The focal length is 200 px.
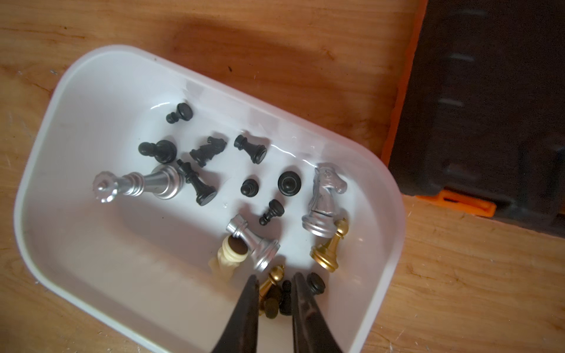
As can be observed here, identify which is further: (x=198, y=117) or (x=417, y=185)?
(x=198, y=117)

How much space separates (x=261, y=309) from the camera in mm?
168

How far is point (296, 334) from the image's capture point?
0.293 feet

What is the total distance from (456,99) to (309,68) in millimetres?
112

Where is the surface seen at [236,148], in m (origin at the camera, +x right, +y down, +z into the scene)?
(-0.038, -0.021, 0.188)

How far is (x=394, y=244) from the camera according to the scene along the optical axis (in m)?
0.11

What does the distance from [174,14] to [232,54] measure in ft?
0.24

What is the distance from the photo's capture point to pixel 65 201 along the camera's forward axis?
16.2cm

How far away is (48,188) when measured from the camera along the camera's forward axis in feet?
0.49

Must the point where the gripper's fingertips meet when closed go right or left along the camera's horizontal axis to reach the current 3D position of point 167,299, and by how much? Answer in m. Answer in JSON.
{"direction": "left", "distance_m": 0.088}

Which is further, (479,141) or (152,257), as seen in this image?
(152,257)

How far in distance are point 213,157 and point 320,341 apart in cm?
16.1

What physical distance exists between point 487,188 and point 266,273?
172mm

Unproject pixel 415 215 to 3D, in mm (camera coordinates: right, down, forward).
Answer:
(124, 36, 176)

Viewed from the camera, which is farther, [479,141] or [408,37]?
[408,37]

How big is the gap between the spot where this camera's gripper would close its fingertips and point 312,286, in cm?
8.7

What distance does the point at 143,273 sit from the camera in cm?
17.3

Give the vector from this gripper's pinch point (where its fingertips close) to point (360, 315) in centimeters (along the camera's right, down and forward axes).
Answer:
(5.1, 3.0, 2.5)

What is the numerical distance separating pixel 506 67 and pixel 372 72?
83 mm

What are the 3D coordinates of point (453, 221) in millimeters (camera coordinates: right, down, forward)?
(155, 40, 173)

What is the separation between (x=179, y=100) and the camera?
0.19 meters

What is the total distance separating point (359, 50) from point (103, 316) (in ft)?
0.90

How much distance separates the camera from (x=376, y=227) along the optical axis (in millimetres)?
136

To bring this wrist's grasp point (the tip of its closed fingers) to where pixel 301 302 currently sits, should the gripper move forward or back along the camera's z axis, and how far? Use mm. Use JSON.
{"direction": "back", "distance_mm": 19}

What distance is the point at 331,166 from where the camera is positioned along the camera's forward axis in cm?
16.7
